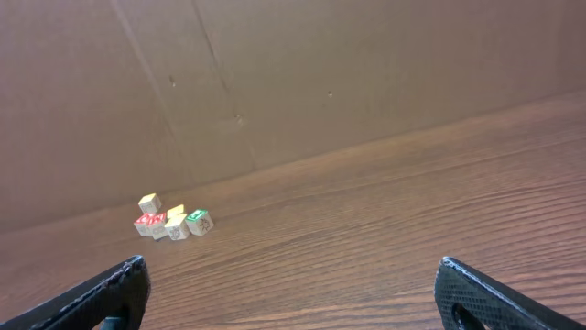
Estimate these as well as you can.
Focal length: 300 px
Say which is more distant from the camera: the point at (76, 295) or the point at (333, 75).
[A] the point at (76, 295)
[B] the point at (333, 75)
B
Between the point at (300, 79) and the point at (437, 237), what's closest to the camera?
[A] the point at (437, 237)
[B] the point at (300, 79)
A
Find the depth of the point at (528, 135).
[A] 103.4 cm
[B] 47.2 cm
B
What's the distance from my viewpoint to the point at (340, 37)?
[A] 54.2 cm
[B] 90.2 cm
A
Could you estimate how far the point at (412, 168) is from the camera?
[A] 104.2 cm
[B] 224.2 cm
[C] 482.6 cm
[D] 48.4 cm
D
